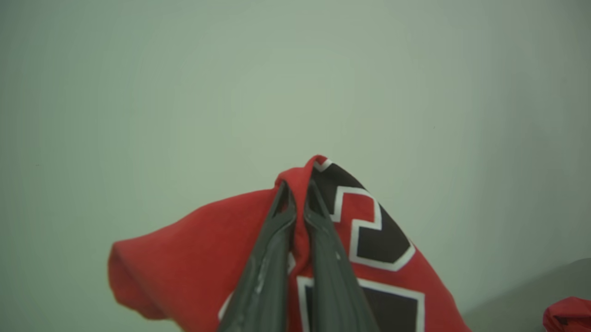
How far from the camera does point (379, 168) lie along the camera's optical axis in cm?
55.0

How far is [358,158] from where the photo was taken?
532mm

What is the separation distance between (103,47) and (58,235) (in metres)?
0.33

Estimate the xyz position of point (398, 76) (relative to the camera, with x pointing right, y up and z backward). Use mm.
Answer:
(259, 254, -556)

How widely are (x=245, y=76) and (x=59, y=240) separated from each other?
1.414 ft

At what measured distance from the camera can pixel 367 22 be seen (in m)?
0.52

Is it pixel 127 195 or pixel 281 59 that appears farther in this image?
pixel 281 59

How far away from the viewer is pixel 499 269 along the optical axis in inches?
28.04

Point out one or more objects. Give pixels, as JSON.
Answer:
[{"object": "jersey", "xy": [194, 258]}]

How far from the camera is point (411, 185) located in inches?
22.67

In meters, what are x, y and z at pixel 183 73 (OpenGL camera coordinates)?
(-0.211, 0.196, -0.417)

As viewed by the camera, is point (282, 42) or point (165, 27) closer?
point (165, 27)

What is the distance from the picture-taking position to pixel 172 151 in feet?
1.35

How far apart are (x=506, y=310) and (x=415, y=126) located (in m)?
0.62

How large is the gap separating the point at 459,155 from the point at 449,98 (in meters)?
0.16

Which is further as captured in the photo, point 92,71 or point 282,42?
point 282,42

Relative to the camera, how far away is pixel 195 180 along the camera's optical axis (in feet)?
1.39

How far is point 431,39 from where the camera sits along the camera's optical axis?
0.58m
